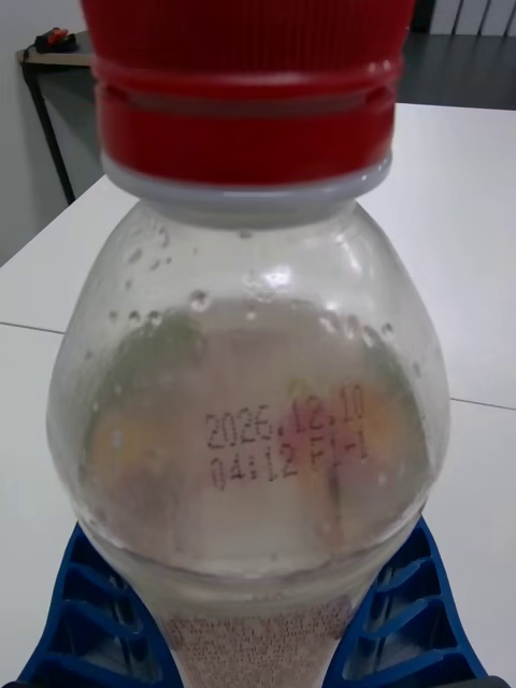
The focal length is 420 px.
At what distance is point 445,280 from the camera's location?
34.6 centimetres

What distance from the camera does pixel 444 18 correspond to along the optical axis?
3.426 m

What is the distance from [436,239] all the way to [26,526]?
386 millimetres

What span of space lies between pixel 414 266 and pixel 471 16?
4301 mm

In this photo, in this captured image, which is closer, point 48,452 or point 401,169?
point 48,452

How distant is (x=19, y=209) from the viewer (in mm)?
1491

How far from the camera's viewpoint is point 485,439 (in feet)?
0.778

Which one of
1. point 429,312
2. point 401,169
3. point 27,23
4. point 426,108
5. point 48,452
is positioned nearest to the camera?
point 48,452

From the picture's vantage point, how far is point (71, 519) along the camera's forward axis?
0.206 meters

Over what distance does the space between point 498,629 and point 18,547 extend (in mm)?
213

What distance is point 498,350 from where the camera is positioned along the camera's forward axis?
0.943ft

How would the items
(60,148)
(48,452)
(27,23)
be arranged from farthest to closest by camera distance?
(60,148)
(27,23)
(48,452)

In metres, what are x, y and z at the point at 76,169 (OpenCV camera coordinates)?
(-0.742, -0.731, 1.734)

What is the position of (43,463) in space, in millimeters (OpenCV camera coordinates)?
(-116, 64, 228)

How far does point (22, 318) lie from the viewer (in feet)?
1.035

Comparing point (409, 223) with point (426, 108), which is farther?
point (426, 108)

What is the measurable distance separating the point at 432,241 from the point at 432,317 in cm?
11.3

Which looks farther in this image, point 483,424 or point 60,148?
point 60,148

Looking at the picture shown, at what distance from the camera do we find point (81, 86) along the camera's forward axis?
5.382 ft

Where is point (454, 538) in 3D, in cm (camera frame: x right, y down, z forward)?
(9.3, 9.1, 19.8)

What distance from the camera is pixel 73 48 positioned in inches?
54.35

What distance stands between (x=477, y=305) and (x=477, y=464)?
14.4 centimetres

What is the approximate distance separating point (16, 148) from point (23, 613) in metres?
1.635
